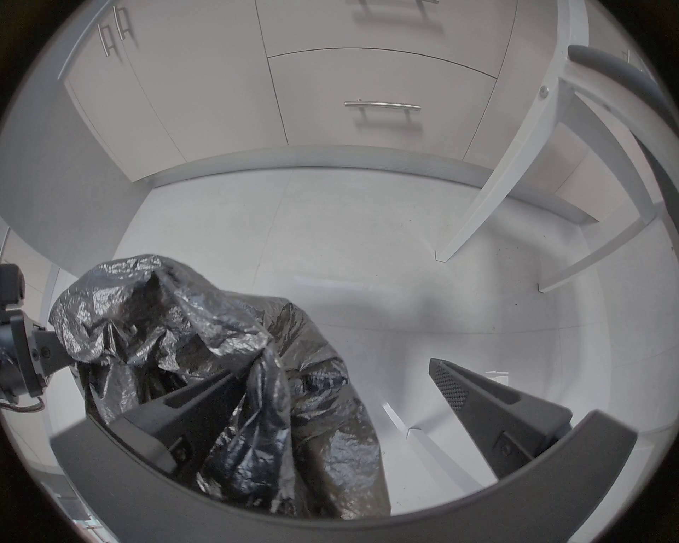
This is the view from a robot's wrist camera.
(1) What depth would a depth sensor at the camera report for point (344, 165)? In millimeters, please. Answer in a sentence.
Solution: Point (344, 165) has a depth from the camera of 518 mm.
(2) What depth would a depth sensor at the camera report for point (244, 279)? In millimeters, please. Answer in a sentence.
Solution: Point (244, 279) has a depth from the camera of 384 mm.
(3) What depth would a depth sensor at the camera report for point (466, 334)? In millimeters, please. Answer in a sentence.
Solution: Point (466, 334) has a depth from the camera of 317 mm.
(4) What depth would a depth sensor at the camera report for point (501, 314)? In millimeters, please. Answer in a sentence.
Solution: Point (501, 314) has a depth from the camera of 326 mm.
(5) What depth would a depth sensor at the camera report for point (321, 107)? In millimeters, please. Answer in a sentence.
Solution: Point (321, 107) has a depth from the camera of 318 mm.
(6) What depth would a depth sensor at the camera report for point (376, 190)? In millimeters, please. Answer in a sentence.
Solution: Point (376, 190) has a depth from the camera of 480 mm.
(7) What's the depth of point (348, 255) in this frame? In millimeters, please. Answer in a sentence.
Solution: Point (348, 255) lies at roughly 399 mm from the camera.
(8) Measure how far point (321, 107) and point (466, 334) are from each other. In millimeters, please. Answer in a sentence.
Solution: Measured point to point, point (321, 107) and point (466, 334) are 572 mm apart.
